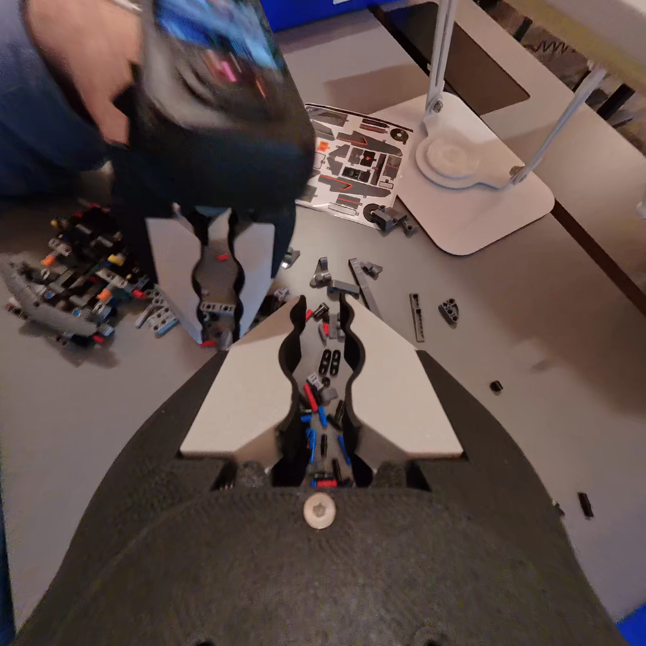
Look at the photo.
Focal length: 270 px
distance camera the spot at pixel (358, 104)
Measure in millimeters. roughly 362 mm
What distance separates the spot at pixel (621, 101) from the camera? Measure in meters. roughly 1.222 m
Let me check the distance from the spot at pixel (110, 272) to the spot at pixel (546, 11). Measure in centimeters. roughly 36.5 cm
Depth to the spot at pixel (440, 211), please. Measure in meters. roughly 0.306 m
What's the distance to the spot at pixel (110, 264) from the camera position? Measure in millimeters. roughly 232 mm
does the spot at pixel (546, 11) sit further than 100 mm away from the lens yes
